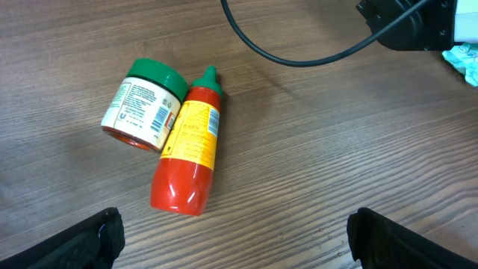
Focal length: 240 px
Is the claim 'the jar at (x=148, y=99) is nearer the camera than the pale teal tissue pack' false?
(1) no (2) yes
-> (1)
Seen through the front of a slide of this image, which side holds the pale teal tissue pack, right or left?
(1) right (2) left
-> (1)
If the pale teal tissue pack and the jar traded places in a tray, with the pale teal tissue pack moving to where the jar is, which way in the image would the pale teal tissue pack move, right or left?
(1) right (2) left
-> (2)
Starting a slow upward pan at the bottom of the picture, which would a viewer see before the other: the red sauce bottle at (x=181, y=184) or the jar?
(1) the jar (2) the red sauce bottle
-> (2)
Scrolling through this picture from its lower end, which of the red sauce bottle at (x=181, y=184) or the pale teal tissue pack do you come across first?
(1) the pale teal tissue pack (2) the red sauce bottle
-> (2)
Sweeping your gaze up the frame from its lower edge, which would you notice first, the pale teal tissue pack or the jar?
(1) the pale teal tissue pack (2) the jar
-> (2)
